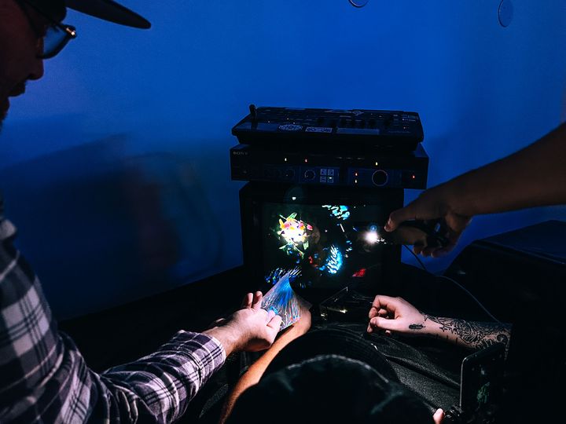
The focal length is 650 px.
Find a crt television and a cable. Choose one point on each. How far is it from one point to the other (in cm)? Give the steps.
Crt television: pixel (318, 239), depth ≈ 141.0 cm
Cable: pixel (457, 285), depth ≈ 150.6 cm
Gap across the image ≈ 34.8 cm
Depth gap = 150.6 − 141.0 = 9.6 cm
Straight-line distance = √(gap across the image² + depth gap²) = √(34.8² + 9.6²) = 36.1 cm
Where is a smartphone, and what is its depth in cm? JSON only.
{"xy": [482, 380], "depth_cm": 109.0}
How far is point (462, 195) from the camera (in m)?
1.011
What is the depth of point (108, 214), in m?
1.527
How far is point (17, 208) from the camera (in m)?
1.396
